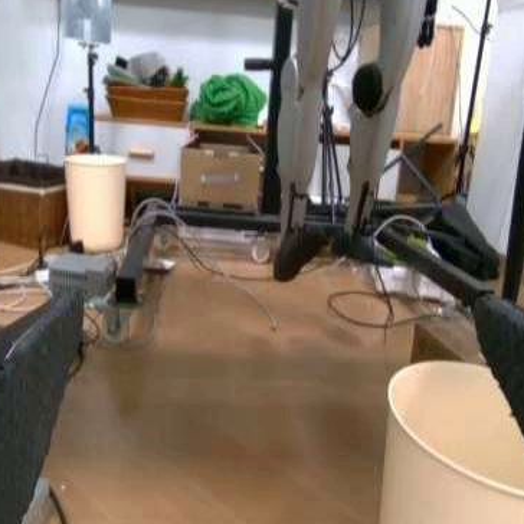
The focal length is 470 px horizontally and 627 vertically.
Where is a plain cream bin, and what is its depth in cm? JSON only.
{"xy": [95, 177], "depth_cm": 176.2}
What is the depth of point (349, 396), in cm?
108.4
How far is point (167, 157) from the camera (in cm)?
224.4
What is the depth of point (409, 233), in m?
1.938
